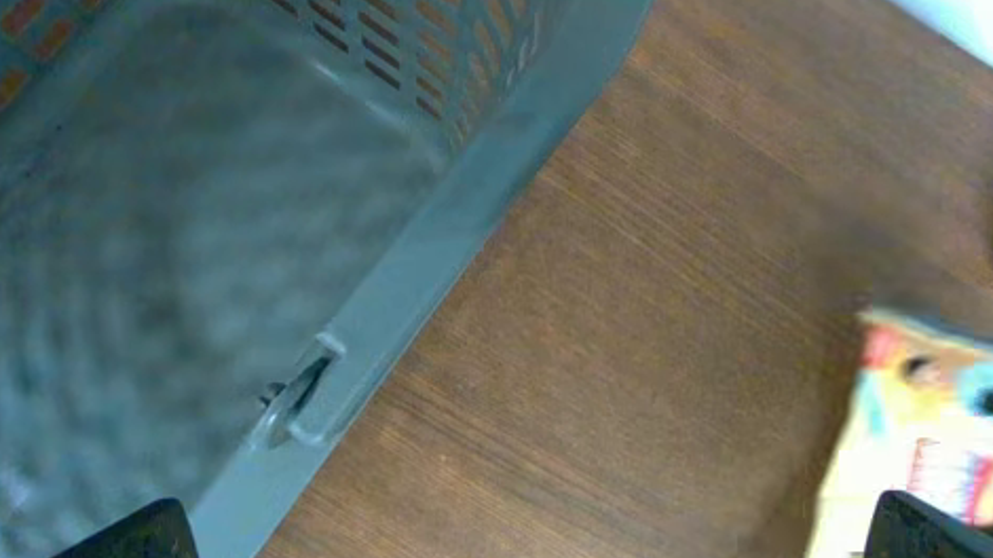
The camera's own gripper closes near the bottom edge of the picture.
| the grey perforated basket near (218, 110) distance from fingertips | 14.7 in |
